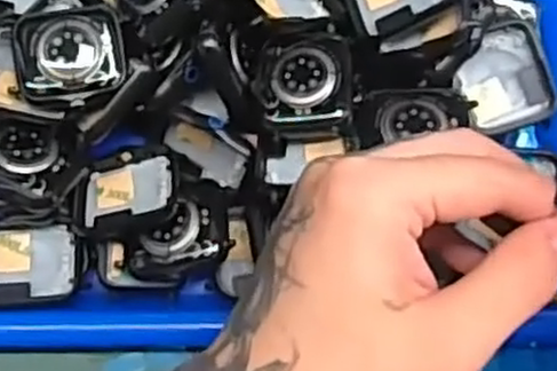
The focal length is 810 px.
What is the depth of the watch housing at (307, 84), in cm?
31.9
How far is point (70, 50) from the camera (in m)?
0.311
